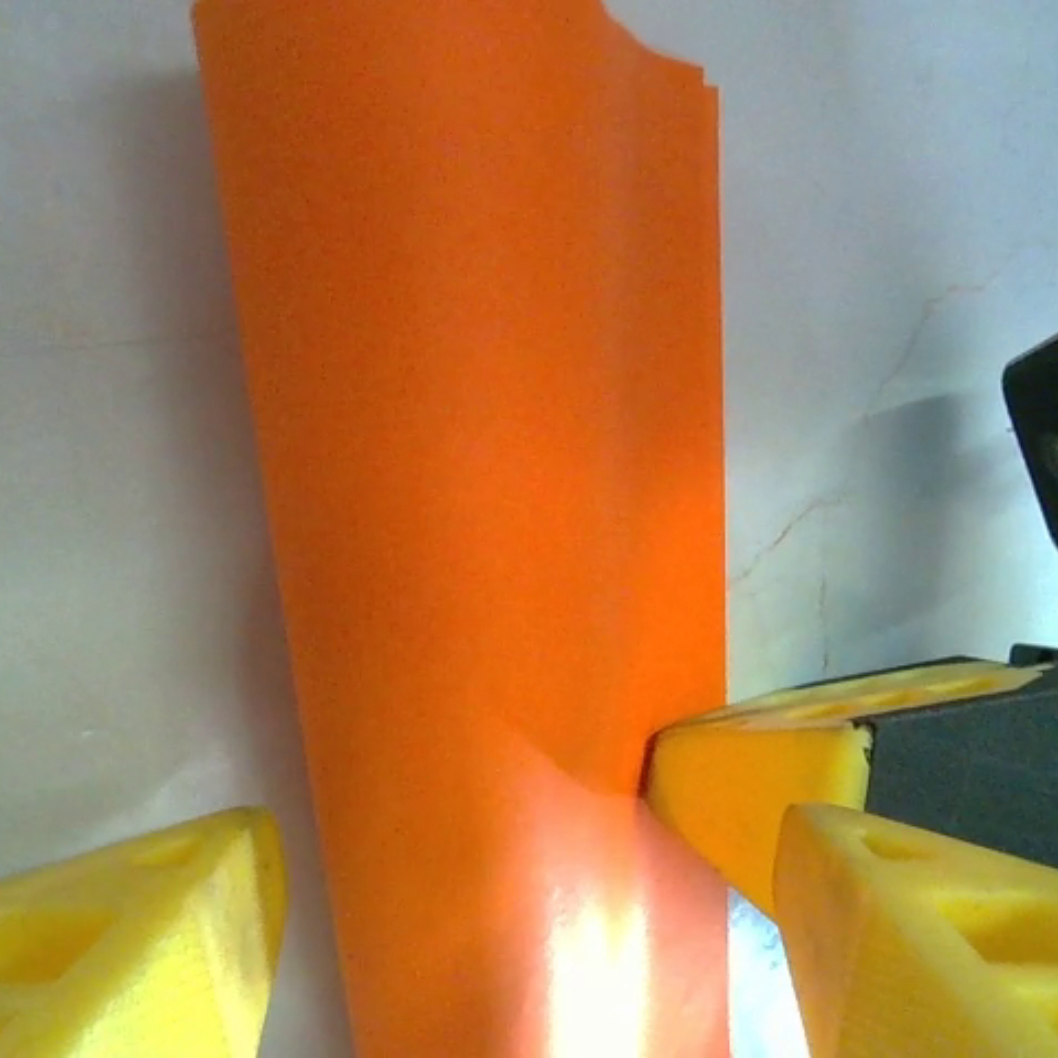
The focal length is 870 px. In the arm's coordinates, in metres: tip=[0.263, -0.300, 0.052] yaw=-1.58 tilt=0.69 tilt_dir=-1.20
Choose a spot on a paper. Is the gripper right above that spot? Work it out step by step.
Paper: pixel (470, 441)
Spot straight below the gripper: (397, 754)
Gap right in the image ~ 0.012 m
Gap up in the image ~ 0.041 m
Image right, in the arm's axes = (cos(yaw), sin(yaw)) = (cos(-1.58), sin(-1.58)) = (-0.009, -1.000)
Image up, in the arm's axes = (-sin(yaw), cos(yaw)) = (1.000, -0.009)
Move = gap right * image right + gap up * image up = 0.012 * (-0.009, -1.000) + 0.041 * (1.000, -0.009) = (0.041, -0.012) m
New position = tip + move = (0.263, -0.300) + (0.041, -0.012) = (0.304, -0.312) m
Length of the move = sqrt(0.041**2 + (-0.012)**2) = 0.043 m
Lined up (within 0.02 m)? 0.043 >= 0.02, so no
